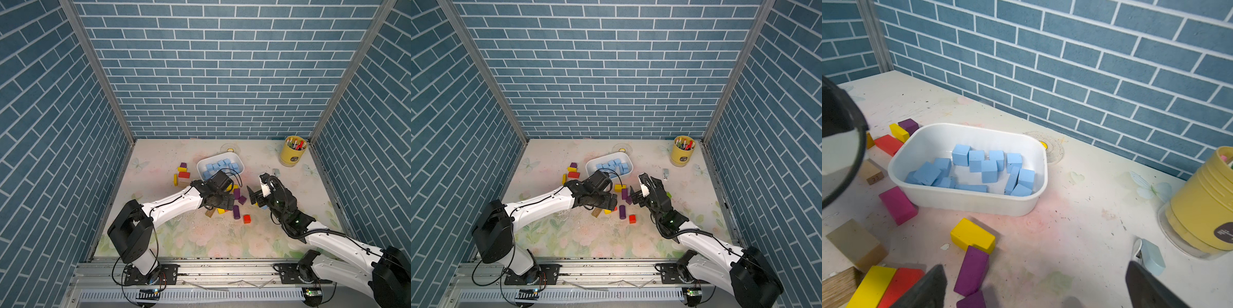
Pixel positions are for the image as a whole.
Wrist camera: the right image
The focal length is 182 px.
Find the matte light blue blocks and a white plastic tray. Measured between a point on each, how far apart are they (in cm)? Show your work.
Matte light blue blocks: pixel (976, 165), depth ≈ 37.4 cm
White plastic tray: pixel (966, 206), depth ≈ 30.0 cm
Offset in the image plane ≈ 6.3 cm
Depth offset = 37.4 − 30.0 = 7.4 cm
Straight-line distance = √(offset in the image plane² + depth offset²) = √(6.3² + 7.4²) = 9.7 cm
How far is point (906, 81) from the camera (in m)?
0.626
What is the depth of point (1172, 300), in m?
0.067
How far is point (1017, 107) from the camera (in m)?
0.601
